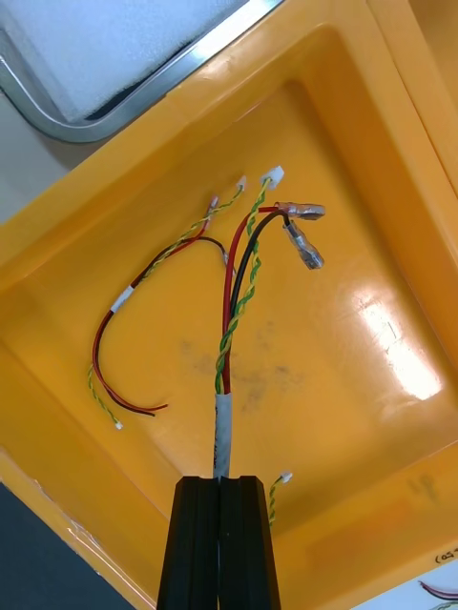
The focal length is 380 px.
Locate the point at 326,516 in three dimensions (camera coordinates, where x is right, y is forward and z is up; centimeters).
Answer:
(9.0, 31.8, -18.0)

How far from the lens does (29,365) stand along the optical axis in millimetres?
275

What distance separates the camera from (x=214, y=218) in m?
0.247

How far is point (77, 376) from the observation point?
10.94 inches

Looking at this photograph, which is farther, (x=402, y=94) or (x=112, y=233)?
(x=112, y=233)

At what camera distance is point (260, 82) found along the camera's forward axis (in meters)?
0.181

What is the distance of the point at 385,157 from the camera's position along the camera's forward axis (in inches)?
7.55

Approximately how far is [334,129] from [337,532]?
0.301 metres

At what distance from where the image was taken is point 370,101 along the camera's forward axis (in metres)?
0.173

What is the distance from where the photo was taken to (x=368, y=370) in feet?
0.930

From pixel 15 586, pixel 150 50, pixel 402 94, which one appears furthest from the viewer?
pixel 15 586

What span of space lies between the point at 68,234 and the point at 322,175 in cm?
16.8

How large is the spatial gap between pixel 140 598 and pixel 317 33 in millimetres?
349

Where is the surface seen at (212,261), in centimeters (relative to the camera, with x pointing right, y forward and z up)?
(-0.6, 25.6, 2.9)

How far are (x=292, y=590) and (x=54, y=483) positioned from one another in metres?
0.196

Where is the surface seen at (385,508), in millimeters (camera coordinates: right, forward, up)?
(131, 295, -162)

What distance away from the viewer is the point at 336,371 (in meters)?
0.283

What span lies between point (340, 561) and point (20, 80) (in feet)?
1.242

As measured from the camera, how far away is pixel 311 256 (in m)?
0.250

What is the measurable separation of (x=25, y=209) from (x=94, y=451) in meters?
0.197

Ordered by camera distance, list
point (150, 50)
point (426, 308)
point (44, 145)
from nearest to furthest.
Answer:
point (150, 50) → point (44, 145) → point (426, 308)

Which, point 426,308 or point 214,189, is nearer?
point 214,189
